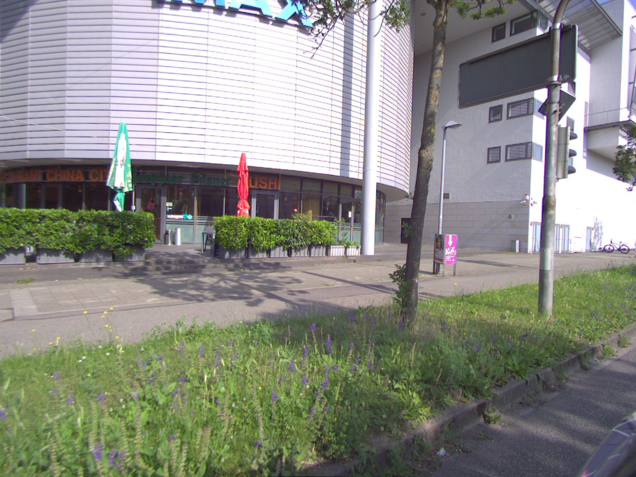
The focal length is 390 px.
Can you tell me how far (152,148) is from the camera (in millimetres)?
15353

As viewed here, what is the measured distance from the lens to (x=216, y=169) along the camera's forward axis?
56.9ft

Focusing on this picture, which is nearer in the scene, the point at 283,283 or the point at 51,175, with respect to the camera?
the point at 283,283

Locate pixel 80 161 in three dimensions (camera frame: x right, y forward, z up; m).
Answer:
(-10.21, 16.62, 3.15)

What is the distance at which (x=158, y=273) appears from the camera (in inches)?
401

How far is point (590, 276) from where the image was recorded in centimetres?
1062

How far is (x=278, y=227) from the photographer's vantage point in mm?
13441

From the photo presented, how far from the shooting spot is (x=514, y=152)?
110 feet

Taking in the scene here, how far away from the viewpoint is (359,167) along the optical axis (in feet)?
63.2

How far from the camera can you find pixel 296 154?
17055mm

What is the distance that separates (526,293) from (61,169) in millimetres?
18296

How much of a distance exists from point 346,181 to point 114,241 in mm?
13170

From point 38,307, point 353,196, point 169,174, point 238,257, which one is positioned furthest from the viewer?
point 353,196

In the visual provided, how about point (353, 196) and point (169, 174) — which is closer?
point (169, 174)

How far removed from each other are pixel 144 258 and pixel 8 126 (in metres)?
11.0

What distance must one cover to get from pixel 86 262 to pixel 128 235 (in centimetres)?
121

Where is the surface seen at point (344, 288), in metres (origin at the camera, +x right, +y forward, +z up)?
(0.58, 8.84, -1.08)

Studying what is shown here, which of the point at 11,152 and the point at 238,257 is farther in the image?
the point at 11,152

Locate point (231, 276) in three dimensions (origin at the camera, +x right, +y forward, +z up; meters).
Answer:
(-2.17, 9.79, -0.92)

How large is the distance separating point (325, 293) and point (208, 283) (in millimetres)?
2636

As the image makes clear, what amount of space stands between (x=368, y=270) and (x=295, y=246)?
9.84ft

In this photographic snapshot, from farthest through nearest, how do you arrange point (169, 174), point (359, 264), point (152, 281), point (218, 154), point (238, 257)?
1. point (169, 174)
2. point (218, 154)
3. point (359, 264)
4. point (238, 257)
5. point (152, 281)

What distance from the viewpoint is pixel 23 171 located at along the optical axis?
706 inches
